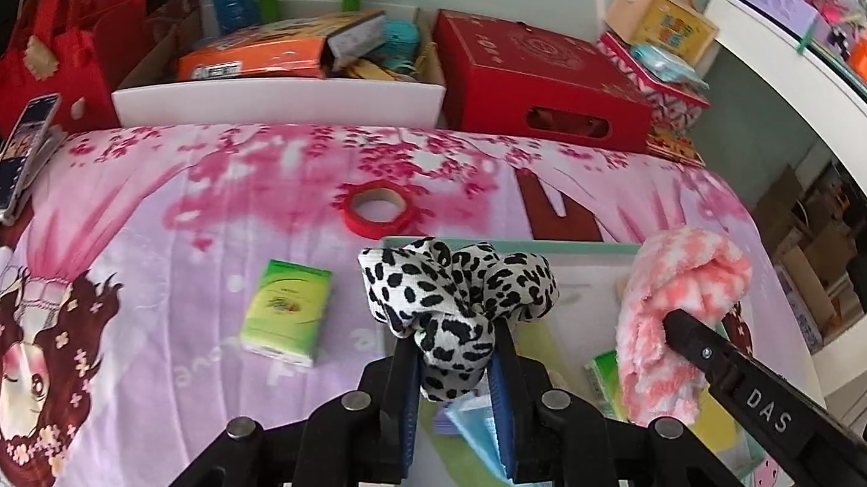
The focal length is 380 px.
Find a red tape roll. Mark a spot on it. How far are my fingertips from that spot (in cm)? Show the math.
Where the fingertips would meet: at (448, 332), depth ≈ 13.1 cm
Red tape roll: at (378, 189), depth ≈ 31.0 cm
Ahead = object depth - fingertip depth = 31.0 - 13.1 = 17.9 cm
Right of the fingertips ≈ -6.0 cm
Down from the fingertips ≈ -7.2 cm
Straight-line distance = sqrt(ahead^2 + right^2 + down^2) = sqrt(17.9^2 + (-6.0)^2 + (-7.2)^2) = 20.2 cm
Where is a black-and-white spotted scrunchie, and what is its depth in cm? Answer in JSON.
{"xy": [428, 292], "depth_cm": 10.6}
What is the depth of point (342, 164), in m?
0.33
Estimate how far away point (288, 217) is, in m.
0.28
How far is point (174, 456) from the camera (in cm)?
14.9
